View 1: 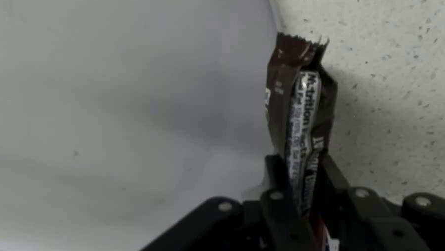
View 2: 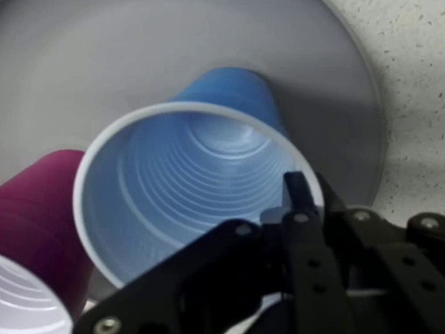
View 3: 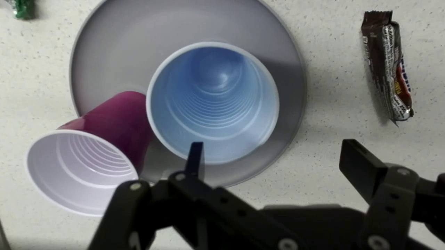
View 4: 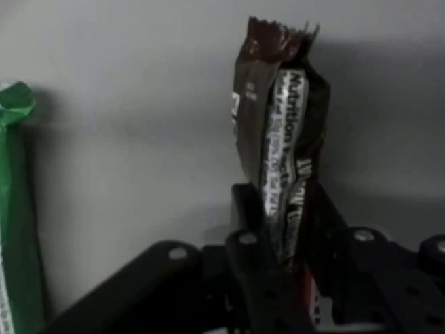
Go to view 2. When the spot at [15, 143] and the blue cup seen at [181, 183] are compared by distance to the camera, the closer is the blue cup seen at [181, 183].
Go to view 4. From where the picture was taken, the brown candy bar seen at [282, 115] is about 0.134 meters away.
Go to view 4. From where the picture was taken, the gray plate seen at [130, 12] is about 0.163 meters away.
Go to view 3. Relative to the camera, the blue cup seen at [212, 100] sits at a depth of 0.280 meters.
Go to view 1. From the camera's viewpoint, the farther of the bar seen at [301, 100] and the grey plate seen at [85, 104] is the grey plate.
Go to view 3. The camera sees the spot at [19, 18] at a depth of 0.255 meters.
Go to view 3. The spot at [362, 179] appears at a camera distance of 0.135 meters.
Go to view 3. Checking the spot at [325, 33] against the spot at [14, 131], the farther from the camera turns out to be the spot at [14, 131].
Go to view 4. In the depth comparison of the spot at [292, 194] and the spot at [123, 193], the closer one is the spot at [292, 194].
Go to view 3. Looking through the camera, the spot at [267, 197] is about 0.384 meters away.
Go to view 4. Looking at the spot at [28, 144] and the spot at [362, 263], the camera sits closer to the spot at [362, 263].
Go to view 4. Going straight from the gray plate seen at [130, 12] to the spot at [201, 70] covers 0.031 meters.
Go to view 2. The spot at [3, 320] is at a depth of 0.228 meters.
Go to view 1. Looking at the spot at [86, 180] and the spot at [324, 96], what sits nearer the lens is the spot at [324, 96].
